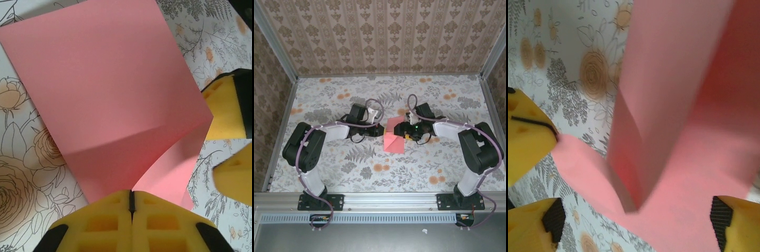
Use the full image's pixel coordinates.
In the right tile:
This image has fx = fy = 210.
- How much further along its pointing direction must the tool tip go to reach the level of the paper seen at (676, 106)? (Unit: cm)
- 4.6 cm
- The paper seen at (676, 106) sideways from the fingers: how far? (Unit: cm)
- Right: 2.3 cm
